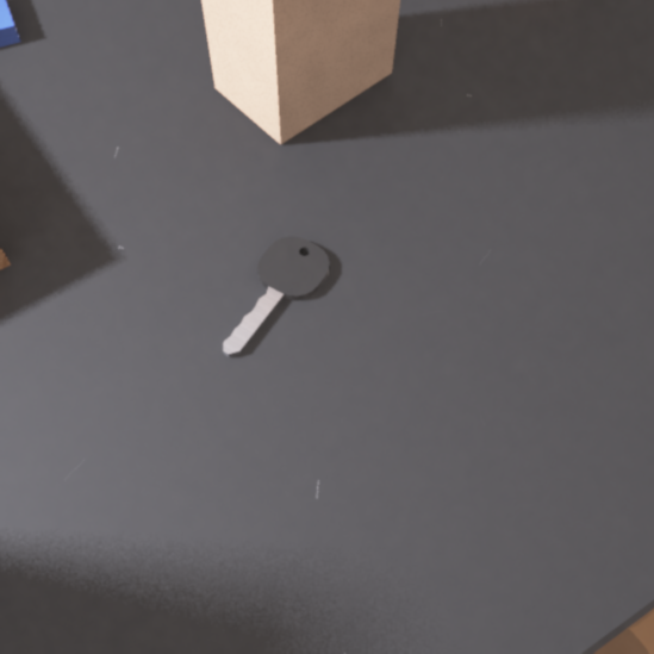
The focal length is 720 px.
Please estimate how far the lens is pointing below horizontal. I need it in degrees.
61°
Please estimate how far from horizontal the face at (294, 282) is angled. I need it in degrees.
0°
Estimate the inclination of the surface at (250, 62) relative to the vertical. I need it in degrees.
0°
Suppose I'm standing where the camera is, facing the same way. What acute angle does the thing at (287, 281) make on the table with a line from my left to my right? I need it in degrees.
58°
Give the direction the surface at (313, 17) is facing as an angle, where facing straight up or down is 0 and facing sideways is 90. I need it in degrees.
90°
